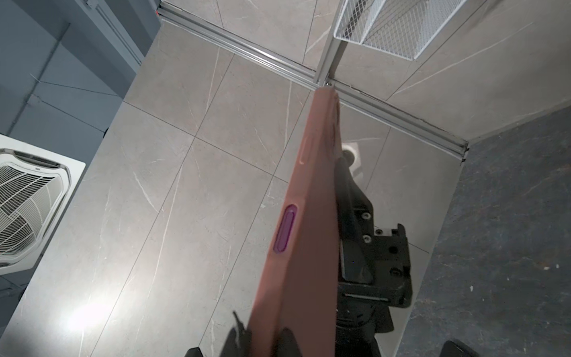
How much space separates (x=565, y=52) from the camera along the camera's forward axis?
0.467m

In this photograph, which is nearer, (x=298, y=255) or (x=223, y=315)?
(x=298, y=255)

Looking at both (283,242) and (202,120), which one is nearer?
(283,242)

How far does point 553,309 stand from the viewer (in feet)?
1.278

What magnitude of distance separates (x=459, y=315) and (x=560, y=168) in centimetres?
28.1

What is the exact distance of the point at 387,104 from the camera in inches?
31.04

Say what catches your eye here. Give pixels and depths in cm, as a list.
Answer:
- pink phone case (308, 237): 11.5 cm

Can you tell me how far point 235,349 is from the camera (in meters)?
0.076

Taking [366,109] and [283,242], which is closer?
[283,242]

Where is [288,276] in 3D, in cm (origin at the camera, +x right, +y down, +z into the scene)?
(0.1, 3.2, 9.4)

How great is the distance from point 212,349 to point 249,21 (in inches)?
32.03

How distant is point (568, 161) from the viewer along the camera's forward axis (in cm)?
46.8

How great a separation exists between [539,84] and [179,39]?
0.856 metres

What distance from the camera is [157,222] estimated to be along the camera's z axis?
72.3 centimetres

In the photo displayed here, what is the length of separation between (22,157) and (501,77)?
2.406 meters

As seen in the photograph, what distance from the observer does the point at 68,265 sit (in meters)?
0.689

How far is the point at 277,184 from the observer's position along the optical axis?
2.501 ft

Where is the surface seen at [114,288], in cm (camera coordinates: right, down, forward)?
(-46.9, 28.2, 69.0)
